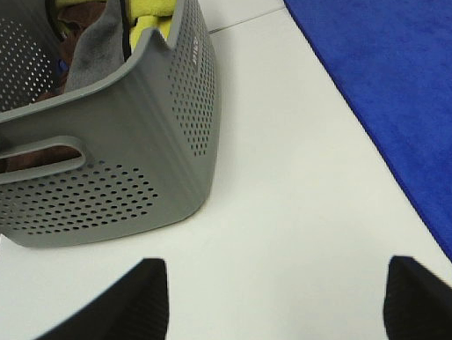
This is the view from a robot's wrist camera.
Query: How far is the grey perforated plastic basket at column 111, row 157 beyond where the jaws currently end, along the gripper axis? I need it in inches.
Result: 9.7
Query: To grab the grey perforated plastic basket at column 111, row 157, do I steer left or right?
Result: left
